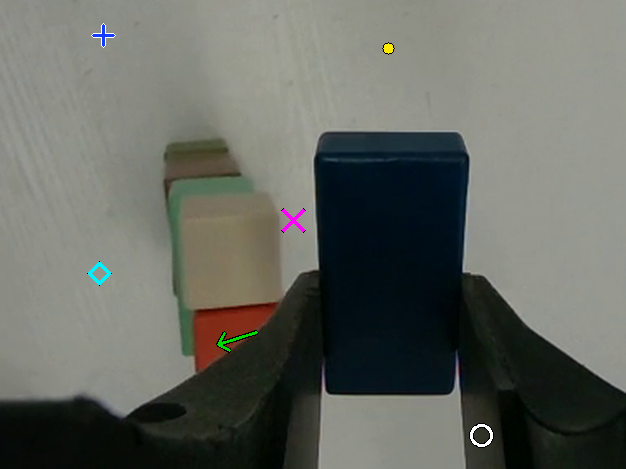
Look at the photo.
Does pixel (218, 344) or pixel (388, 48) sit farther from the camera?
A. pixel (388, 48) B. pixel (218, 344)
A
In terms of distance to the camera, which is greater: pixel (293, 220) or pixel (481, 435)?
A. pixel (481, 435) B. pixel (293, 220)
B
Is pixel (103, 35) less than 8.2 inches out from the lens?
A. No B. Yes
A
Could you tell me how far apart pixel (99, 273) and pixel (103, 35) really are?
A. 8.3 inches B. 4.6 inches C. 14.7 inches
B
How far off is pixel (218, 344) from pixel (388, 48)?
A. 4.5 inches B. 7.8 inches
B
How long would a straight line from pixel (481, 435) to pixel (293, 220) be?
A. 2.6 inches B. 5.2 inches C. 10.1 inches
C
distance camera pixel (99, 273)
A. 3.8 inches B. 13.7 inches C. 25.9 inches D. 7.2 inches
B
